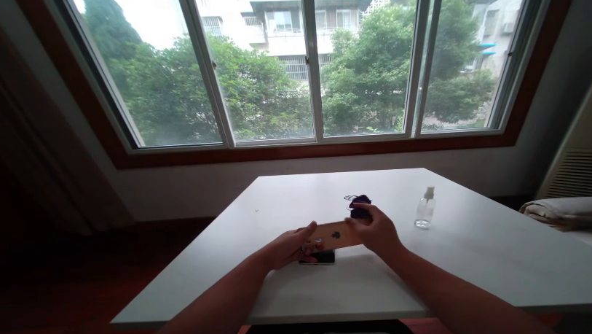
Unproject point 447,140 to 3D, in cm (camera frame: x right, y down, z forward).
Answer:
(131.4, -30.1, 192.1)

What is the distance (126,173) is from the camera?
2189 millimetres

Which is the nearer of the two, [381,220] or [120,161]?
[381,220]

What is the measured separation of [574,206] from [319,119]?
1700 millimetres

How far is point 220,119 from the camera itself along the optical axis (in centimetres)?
185.7

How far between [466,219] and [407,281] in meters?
0.381

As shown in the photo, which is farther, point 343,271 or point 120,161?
point 120,161

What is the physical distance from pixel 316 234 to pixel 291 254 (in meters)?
0.074

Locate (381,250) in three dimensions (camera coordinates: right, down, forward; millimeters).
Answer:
(152, 194, 363)

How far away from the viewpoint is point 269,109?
884.6 centimetres

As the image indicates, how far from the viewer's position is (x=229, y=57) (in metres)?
6.826

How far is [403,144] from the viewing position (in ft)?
6.334

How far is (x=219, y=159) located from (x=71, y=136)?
1.085 metres

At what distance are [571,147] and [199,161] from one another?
9.372 feet

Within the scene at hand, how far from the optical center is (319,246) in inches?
17.60

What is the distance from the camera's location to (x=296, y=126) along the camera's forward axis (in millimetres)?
8366

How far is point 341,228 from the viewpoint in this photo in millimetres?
457

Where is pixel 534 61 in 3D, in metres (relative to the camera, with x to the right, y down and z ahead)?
(1.713, -0.989, 1.671)

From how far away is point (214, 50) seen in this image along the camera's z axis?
6.734 m

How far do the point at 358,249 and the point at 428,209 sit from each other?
23.8 centimetres
